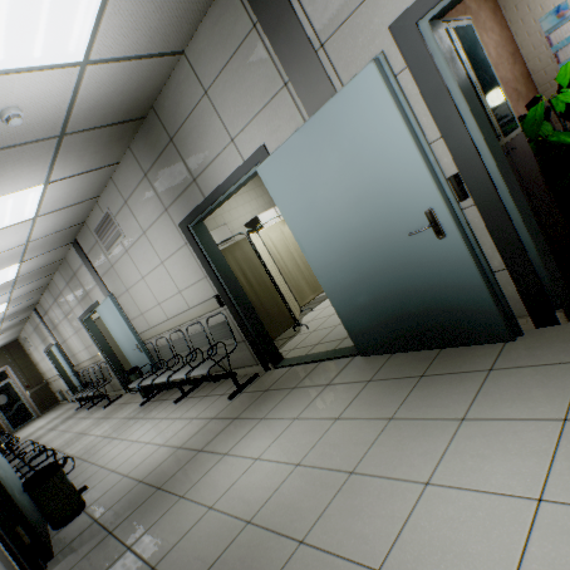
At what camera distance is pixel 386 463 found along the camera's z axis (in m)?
2.27

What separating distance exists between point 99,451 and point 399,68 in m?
6.11

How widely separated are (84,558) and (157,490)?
2.36ft

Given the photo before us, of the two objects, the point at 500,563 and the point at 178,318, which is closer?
the point at 500,563

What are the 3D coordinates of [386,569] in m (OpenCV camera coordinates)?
(0.42, 1.18, 1.64)

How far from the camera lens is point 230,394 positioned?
4867mm

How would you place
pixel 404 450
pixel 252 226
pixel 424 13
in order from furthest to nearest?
pixel 252 226
pixel 424 13
pixel 404 450

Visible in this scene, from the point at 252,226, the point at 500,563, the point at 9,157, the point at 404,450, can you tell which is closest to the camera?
the point at 500,563

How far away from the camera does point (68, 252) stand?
796cm

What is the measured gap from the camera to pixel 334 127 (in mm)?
2936

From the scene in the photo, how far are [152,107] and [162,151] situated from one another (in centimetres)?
45

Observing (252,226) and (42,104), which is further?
(252,226)

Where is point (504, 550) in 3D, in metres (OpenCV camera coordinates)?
(0.80, 0.98, 1.48)

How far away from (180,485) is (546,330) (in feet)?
10.0

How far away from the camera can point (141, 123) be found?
4539 mm

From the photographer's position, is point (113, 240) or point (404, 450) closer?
point (404, 450)

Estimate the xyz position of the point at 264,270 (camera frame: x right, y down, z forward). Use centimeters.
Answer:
(-33, -20, 611)

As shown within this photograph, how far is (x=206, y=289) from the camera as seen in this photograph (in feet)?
17.3

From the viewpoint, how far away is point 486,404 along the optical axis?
7.61 ft

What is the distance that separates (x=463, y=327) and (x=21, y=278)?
26.7 ft

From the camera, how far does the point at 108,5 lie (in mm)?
2699

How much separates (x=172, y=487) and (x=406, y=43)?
376 centimetres

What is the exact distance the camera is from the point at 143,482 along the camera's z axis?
12.5 feet
